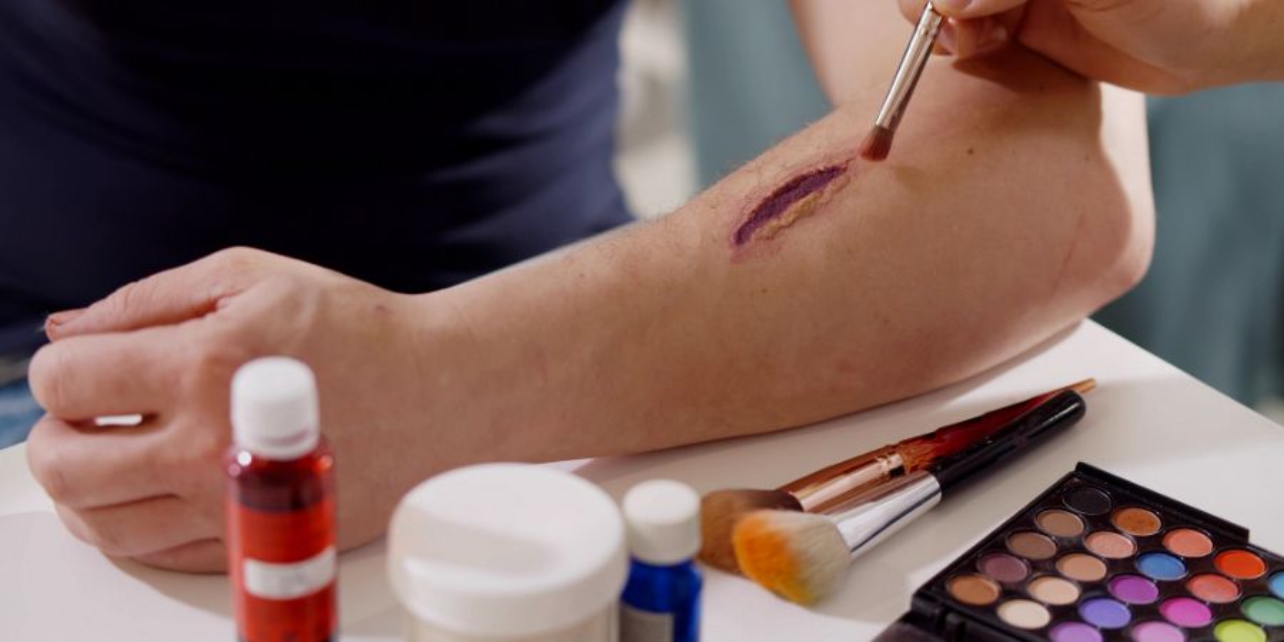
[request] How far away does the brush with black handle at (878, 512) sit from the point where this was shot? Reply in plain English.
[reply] From the viewpoint of this photo, the brush with black handle at (878, 512) is 70.9 cm away.
